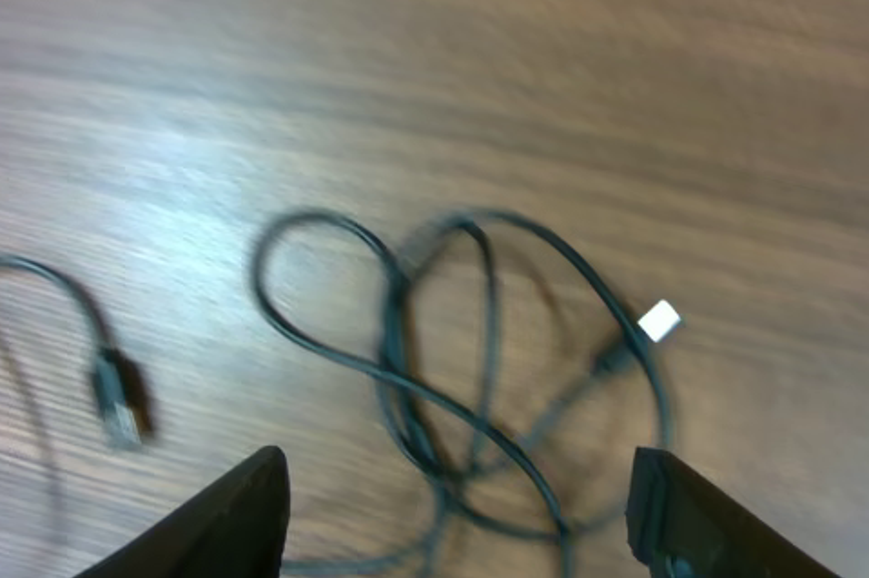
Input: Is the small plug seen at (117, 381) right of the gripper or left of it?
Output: It's left for the small plug seen at (117, 381).
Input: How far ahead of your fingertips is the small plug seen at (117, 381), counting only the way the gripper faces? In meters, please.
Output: That'd be 0.088 meters.
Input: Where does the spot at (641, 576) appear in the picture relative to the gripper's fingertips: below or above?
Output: In the picture, the spot at (641, 576) is below the gripper's fingertips.
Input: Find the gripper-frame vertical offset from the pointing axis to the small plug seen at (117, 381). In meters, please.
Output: It's 0.046 meters down.
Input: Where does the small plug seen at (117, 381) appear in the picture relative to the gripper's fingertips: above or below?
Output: The small plug seen at (117, 381) appears above the gripper's fingertips in the picture.
